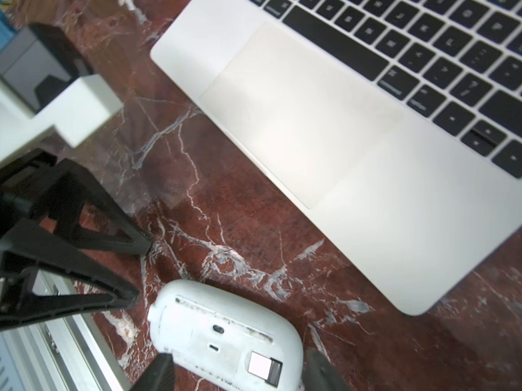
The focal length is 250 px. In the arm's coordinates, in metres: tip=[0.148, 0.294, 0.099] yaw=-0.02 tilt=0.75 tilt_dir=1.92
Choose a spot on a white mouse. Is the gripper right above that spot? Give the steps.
White mouse: at (227, 338)
Going straight down, the gripper lands at: (272, 334)
Error right in the picture ≈ -0.030 m
Error up in the picture ≈ -0.004 m
Picture right, in the arm's axes = (cos(yaw), sin(yaw)) = (cos(-0.02), sin(-0.02)) = (1.000, -0.020)
Picture up, in the arm's axes = (-sin(yaw), cos(yaw)) = (0.020, 1.000)
Move = error right × picture right + error up × picture up = -0.030 × (1.000, -0.020) + (-0.004) × (0.020, 1.000) = (-0.030, -0.003) m
New position = tip + move = (0.148, 0.294) + (-0.030, -0.003) = (0.118, 0.291) m
Length of the move = √((-0.030)² + (-0.003)²) = 0.030 m
Lined up (within 0.02 m)? 0.030 ≥ 0.02, so no
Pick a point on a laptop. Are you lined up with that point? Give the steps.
Laptop: at (418, 118)
Going straight down, the gripper lands at: (272, 334)
Error right in the picture ≈ 0.095 m
Error up in the picture ≈ 0.126 m
Picture right, in the arm's axes = (cos(yaw), sin(yaw)) = (cos(-0.02), sin(-0.02)) = (1.000, -0.020)
Picture up, in the arm's axes = (-sin(yaw), cos(yaw)) = (0.020, 1.000)
Move = error right × picture right + error up × picture up = 0.095 × (1.000, -0.020) + 0.126 × (0.020, 1.000) = (0.098, 0.124) m
New position = tip + move = (0.148, 0.294) + (0.098, 0.124) = (0.246, 0.418) m
Length of the move = √(0.098² + 0.124²) = 0.158 m
Lined up (within 0.02 m)? 0.158 ≥ 0.02, so no
